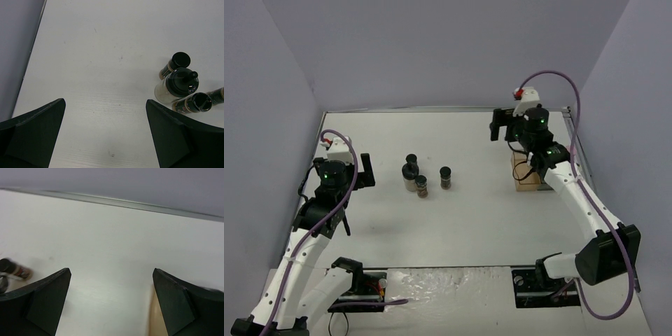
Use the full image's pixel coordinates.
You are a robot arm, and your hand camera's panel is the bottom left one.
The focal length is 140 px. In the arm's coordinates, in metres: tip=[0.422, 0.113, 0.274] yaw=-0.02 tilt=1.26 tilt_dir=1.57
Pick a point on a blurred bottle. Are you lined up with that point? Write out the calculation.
Blurred bottle: pixel (14, 268)
Where the gripper would land if lowered straight down: (118, 296)
Gap right in the image: about -0.296 m
Gap up in the image: about 0.071 m
Image right, in the arm's axes = (cos(yaw), sin(yaw)) = (cos(-0.02), sin(-0.02)) = (1.000, -0.020)
Image up, in the arm's axes = (-sin(yaw), cos(yaw)) = (0.020, 1.000)
Move = gap right * image right + gap up * image up = -0.296 * (1.000, -0.020) + 0.071 * (0.020, 1.000) = (-0.295, 0.077) m
Goal = tip + move = (0.422, 0.113) + (-0.295, 0.077) = (0.127, 0.190) m
Length of the move = sqrt((-0.295)^2 + 0.077^2) = 0.305 m
Lined up (within 0.02 m)? 0.305 >= 0.02, so no
